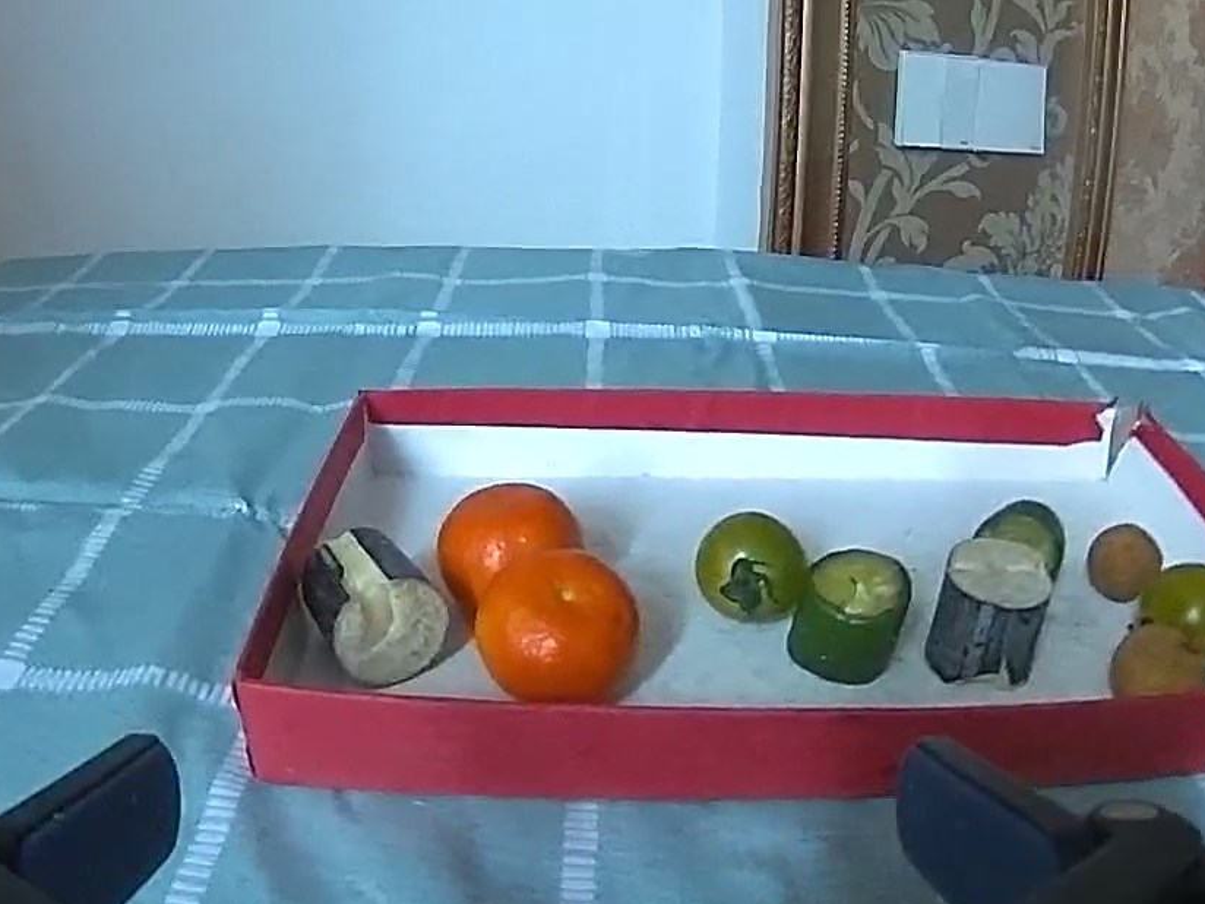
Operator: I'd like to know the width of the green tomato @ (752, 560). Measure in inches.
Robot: 1.3 inches.
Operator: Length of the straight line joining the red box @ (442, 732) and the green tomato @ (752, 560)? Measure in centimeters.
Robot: 11.2 centimeters.
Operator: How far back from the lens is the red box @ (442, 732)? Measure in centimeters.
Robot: 25.3 centimeters.
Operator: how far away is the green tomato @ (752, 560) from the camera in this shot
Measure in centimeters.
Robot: 31.6 centimeters.
